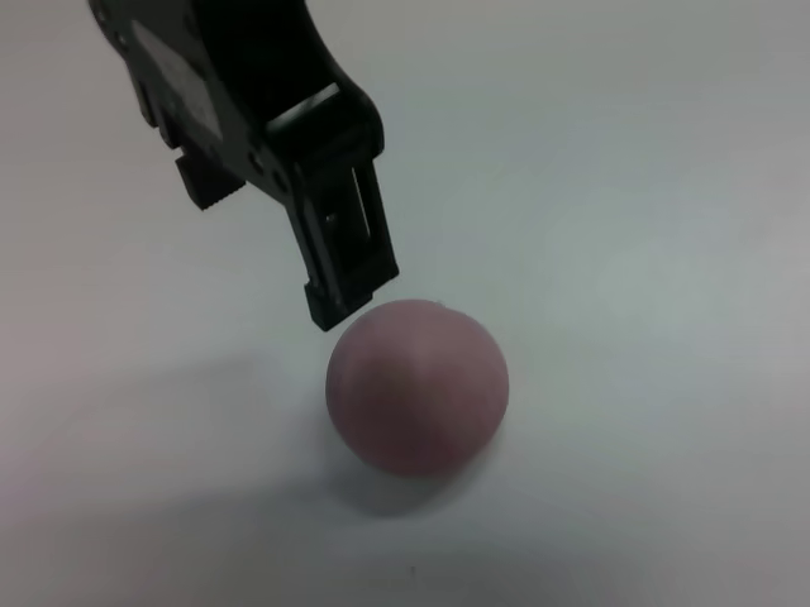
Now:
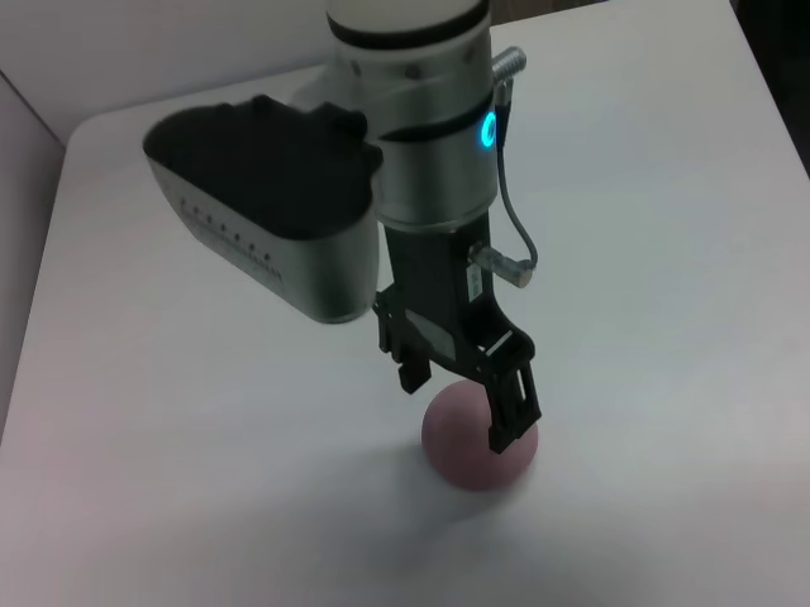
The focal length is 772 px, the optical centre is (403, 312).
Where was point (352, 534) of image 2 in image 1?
[233, 523]
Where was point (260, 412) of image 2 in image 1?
[84, 342]
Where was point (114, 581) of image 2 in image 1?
out of view
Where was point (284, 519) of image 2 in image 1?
[128, 504]
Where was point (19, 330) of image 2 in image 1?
out of view
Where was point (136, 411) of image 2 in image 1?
out of view
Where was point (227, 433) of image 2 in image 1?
[34, 375]
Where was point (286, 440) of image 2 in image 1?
[127, 384]
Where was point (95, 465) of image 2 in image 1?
out of view
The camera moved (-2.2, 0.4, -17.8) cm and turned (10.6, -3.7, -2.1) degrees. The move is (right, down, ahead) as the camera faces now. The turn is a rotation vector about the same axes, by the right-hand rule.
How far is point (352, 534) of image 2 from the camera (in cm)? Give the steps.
Same point in image 1: (233, 523)
Lens distortion: small
With the camera's turn undone = (233, 523) rotated by (-10.6, 3.7, 2.1) degrees = (264, 677)
Disparity in y = 677 - 534 = 143 px
Pixels from centre = 677 - 312 = 365 px
Depth = (focal length * move down - pixels from centre * move ahead) / disparity = (772 * 0.4 - 365 * (-17.8)) / 143 = (308.8 - (-6497)) / 143 = 6805.8 / 143 = 47.6 cm
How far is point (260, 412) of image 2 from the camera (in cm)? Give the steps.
Same point in image 1: (84, 342)
Lens distortion: small
With the camera's turn undone = (84, 342) rotated by (-10.6, 3.7, 2.1) degrees = (131, 474)
Disparity in x = 131 - 260 = -129 px
Pixels from centre = 131 - 403 = -272 px
Depth = (focal length * move right - pixels from centre * move ahead) / disparity = (772 * (-2.2) - (-272) * (-17.8)) / (-129) = (-1698.4 - 4841.6) / (-129) = -6540 / (-129) = 50.7 cm
